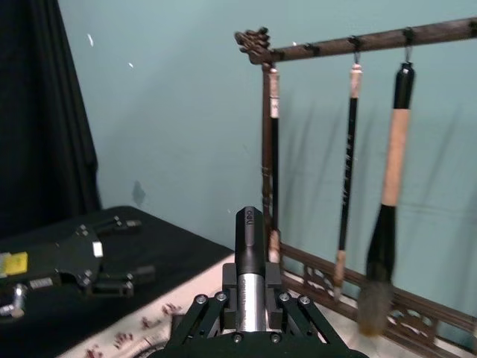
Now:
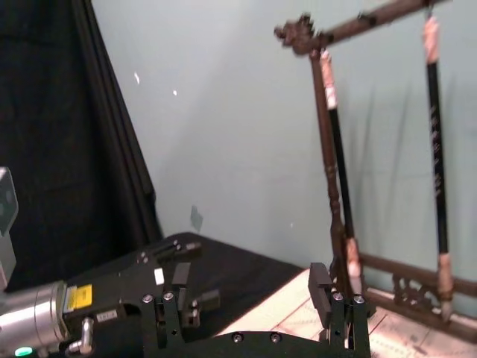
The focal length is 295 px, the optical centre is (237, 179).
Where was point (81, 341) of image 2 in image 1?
[13, 305]
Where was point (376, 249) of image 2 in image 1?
[297, 239]
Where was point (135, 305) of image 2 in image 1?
[71, 274]
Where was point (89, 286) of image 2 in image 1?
[24, 254]
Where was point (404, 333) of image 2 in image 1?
hidden
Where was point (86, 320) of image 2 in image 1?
[19, 286]
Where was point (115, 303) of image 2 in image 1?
[50, 272]
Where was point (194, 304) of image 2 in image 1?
[128, 277]
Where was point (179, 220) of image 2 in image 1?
[121, 193]
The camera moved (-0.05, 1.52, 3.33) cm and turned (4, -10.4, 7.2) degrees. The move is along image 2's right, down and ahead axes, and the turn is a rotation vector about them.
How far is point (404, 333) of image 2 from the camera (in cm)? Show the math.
Same point in image 1: hidden, so can't triangulate
Estimated depth ~ 33.5 cm
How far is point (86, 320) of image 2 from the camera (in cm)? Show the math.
Same point in image 1: (19, 286)
Lens distortion: small
Corrected for the turn = (19, 286) rotated by (-4, 10.4, -7.2) degrees = (102, 319)
Disparity in x = 102 - 86 = 16 px
Pixels from centre = 102 - 237 = -135 px
Depth = (focal length * move right - pixels from centre * move ahead) / disparity = (295 * (-0.05) - (-135) * 3.33) / 16 = (-14.75 - (-449.55)) / 16 = 434.8 / 16 = 27.2 cm
